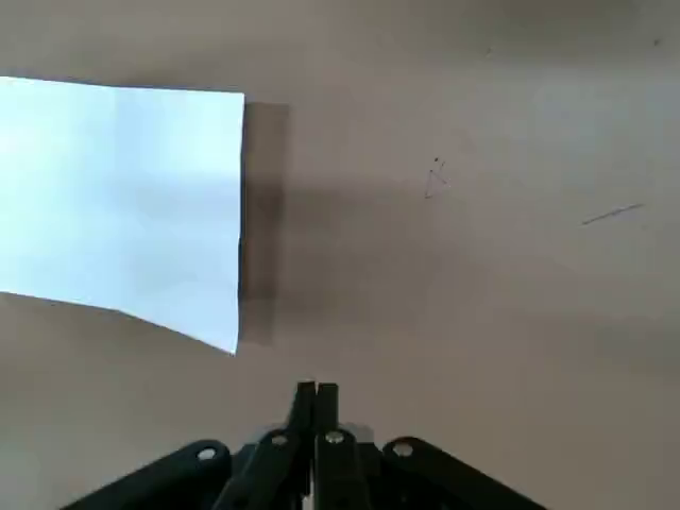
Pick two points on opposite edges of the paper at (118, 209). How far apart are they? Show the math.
True span ≈ 20.5 cm
Opposite edges: (116, 309), (122, 88)
Apparent span = sqrt((122 - 116)^2 + (309 - 88)^2) = 221 px
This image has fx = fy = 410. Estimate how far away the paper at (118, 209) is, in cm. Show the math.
Distance from the camera = focal length * true span / apparent span = 410 * 20.5 / 221 = 38.0 cm
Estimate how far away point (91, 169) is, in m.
0.374
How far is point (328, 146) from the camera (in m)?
0.324
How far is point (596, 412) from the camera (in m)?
0.319
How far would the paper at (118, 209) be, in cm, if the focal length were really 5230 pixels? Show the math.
Distance from the camera = focal length * true span / apparent span = 5230 * 20.5 / 221 = 485.1 cm
